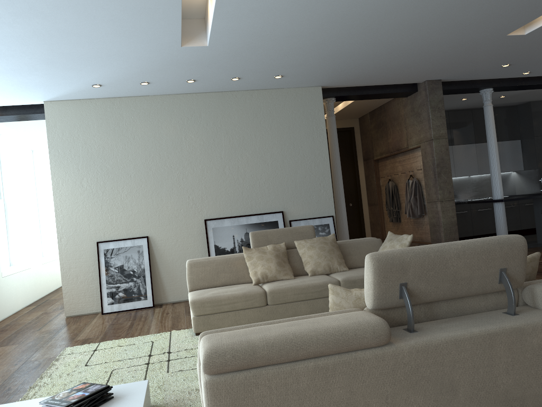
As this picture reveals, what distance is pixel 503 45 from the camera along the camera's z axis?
20.2 feet

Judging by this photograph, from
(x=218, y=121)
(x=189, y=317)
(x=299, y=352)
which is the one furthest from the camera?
(x=218, y=121)

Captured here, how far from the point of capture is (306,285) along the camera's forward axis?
4.86m

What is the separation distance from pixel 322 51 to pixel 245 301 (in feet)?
10.1

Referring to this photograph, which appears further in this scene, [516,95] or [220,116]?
[516,95]

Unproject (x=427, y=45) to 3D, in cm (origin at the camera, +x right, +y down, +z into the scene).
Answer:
(194, -196, 583)

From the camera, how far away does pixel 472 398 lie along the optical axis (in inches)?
75.8

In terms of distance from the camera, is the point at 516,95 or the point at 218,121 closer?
the point at 218,121

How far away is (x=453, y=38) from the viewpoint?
5.66 m

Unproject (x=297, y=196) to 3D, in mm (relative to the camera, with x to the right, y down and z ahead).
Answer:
(398, -101, 7136)

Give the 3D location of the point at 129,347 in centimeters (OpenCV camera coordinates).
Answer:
(-134, 137, 445)

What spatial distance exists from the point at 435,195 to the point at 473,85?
2.10m

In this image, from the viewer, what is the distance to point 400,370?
1.87 meters

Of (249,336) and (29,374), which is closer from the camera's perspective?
(249,336)

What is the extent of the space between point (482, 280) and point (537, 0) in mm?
3928

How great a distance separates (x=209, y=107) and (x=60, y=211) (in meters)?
2.55

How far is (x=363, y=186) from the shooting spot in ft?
34.3

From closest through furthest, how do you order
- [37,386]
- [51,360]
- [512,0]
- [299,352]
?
[299,352]
[37,386]
[51,360]
[512,0]

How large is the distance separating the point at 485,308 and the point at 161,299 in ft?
17.1

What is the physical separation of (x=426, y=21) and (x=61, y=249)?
5.43m

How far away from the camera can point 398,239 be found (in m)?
5.25

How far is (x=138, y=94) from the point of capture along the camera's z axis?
21.8ft

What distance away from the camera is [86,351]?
4.47m
